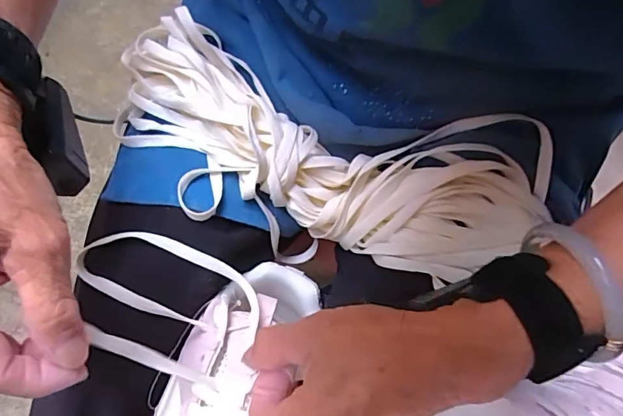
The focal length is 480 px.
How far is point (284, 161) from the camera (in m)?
0.314
